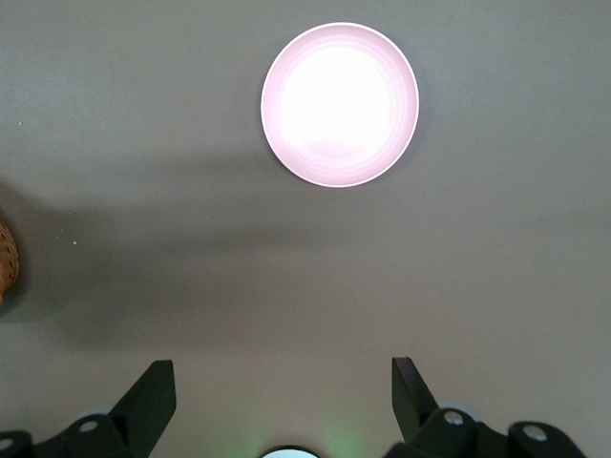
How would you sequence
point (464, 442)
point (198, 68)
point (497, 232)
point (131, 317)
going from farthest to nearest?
1. point (131, 317)
2. point (497, 232)
3. point (198, 68)
4. point (464, 442)

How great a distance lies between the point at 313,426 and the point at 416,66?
0.591 metres

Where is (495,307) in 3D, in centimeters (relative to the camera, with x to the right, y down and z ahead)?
(28.5, 11.7, 55.9)

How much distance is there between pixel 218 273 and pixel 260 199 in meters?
0.133

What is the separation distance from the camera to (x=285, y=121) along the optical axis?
1.572 feet

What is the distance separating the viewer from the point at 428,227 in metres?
0.524

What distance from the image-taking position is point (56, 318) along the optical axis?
1.953 feet

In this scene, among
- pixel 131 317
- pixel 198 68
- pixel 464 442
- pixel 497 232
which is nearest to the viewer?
pixel 464 442

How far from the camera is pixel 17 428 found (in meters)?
0.671

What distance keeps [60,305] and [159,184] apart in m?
0.273

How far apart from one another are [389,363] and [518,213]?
0.300 meters

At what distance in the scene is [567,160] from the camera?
19.23 inches

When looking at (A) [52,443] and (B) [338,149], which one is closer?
(A) [52,443]

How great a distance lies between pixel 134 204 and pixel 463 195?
0.466m

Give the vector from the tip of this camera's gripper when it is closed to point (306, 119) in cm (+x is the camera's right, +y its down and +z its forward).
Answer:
(1.0, -20.4, 31.5)

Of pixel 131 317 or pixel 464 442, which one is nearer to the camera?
pixel 464 442

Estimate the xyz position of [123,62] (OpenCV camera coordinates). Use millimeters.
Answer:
(-238, -217, 473)

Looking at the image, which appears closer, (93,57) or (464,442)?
(464,442)

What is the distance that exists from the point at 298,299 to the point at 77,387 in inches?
16.83

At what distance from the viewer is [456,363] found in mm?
591

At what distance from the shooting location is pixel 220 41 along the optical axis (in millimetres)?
462

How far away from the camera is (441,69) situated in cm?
46.1

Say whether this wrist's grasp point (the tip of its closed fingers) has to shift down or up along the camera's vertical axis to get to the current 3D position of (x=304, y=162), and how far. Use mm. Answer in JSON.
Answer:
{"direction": "up", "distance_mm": 150}

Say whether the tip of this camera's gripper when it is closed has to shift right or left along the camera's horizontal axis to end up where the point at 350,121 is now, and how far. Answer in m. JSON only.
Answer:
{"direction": "right", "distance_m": 0.067}

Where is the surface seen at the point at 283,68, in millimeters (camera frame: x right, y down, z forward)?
(-30, -200, 454)

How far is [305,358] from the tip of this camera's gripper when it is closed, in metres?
0.460

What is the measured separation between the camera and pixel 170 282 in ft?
1.863
